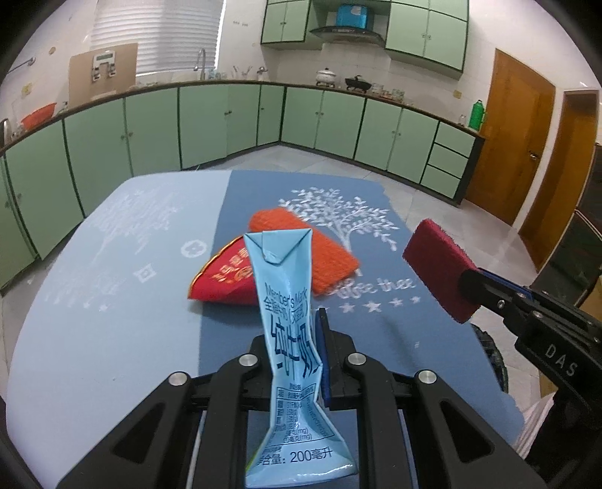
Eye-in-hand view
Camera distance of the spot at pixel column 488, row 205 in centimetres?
200.8 cm
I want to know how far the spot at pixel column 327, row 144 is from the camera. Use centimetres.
224.0 cm
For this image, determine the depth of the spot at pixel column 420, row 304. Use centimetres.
23.3 cm
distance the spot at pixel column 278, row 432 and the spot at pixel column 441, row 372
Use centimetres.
18.5 cm
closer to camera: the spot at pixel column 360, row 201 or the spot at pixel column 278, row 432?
The spot at pixel column 278, row 432
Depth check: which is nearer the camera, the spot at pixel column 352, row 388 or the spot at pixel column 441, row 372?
The spot at pixel column 352, row 388
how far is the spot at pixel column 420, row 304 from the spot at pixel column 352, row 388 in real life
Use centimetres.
20.3 cm
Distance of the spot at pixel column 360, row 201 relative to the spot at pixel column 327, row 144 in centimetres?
213.4 cm
